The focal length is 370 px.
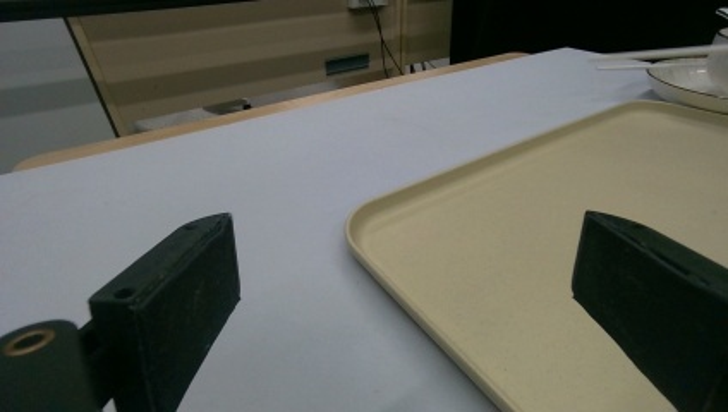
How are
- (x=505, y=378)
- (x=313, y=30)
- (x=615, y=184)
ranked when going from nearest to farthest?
(x=505, y=378)
(x=615, y=184)
(x=313, y=30)

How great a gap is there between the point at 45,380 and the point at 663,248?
105 mm

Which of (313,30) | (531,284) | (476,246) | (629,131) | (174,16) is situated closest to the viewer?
(531,284)

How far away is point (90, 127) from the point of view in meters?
1.09

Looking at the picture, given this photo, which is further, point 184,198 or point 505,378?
point 184,198

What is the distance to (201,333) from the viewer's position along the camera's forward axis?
76mm

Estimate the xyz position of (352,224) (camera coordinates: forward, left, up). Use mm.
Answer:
(229, 7, -11)

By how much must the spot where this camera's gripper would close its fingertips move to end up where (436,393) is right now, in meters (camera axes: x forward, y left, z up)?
(0.036, -0.020, -0.068)

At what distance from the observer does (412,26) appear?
154.3 centimetres

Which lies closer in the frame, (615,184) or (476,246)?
(476,246)

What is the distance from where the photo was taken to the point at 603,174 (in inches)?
11.17

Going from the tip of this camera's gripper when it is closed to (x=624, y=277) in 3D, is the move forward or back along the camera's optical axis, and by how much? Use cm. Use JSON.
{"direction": "back", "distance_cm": 3.5}

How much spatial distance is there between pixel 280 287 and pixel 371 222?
0.07 m

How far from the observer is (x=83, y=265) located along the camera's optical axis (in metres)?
0.22

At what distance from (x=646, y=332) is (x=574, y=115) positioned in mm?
373

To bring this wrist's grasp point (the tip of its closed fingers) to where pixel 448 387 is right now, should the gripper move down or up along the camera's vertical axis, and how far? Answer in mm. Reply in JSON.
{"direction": "down", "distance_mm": 67}

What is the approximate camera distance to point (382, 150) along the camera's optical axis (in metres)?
0.34

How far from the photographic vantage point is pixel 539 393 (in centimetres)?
14.7

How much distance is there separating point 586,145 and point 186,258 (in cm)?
34.9

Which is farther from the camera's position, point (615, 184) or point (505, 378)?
point (615, 184)

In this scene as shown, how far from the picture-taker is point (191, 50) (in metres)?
1.18

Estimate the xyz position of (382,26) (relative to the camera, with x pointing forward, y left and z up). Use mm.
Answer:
(1491, -71, 722)

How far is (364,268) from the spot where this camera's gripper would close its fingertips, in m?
0.10

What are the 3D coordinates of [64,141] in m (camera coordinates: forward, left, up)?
(1.066, 0.866, 0.187)

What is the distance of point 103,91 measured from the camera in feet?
3.65

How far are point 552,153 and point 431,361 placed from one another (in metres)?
0.23

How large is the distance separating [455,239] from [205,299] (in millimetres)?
174
